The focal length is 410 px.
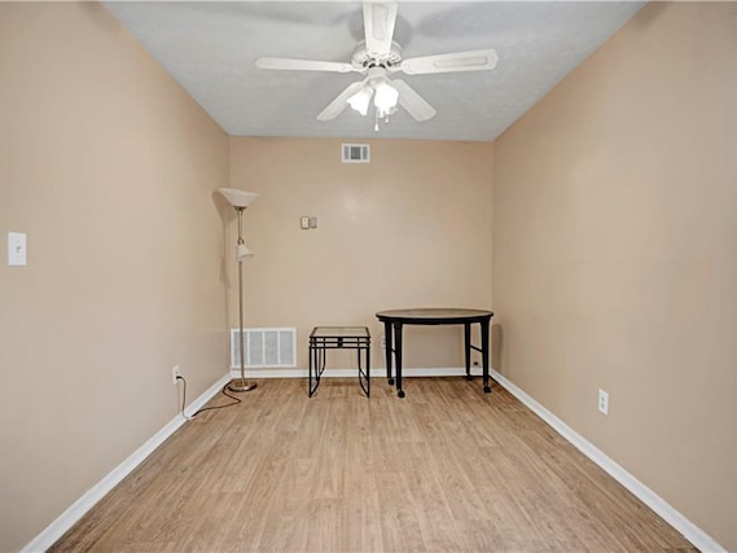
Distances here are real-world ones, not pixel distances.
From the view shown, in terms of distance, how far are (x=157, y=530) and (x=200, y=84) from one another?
2.58 metres

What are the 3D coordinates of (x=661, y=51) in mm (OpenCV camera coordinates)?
(1295, -996, 1756)

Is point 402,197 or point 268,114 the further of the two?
point 402,197

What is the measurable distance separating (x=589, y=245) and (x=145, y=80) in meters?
2.71

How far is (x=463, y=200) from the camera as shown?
13.0 ft

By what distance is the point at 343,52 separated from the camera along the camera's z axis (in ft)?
7.58

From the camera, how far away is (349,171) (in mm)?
3905

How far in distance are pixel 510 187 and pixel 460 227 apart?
65cm

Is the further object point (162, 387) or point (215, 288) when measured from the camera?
point (215, 288)

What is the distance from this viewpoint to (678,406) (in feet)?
5.44

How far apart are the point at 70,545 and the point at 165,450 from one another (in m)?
0.83

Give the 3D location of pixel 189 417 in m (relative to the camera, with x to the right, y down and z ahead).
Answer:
(-1.25, 0.99, 2.89)

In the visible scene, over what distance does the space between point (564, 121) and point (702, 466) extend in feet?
6.70

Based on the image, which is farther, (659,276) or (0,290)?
(659,276)

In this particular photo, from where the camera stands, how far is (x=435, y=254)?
13.0 feet

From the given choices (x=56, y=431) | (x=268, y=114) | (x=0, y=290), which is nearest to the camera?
(x=0, y=290)

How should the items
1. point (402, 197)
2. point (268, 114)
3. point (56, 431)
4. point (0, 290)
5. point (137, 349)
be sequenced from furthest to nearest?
point (402, 197) → point (268, 114) → point (137, 349) → point (56, 431) → point (0, 290)

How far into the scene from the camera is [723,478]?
1.44 meters

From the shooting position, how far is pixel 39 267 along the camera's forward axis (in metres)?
1.58

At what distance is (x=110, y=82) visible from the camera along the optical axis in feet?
6.64

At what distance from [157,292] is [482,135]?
3.00m

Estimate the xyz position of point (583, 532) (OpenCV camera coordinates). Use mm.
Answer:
(873, 1039, 1622)

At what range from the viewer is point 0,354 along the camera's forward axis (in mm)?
1415
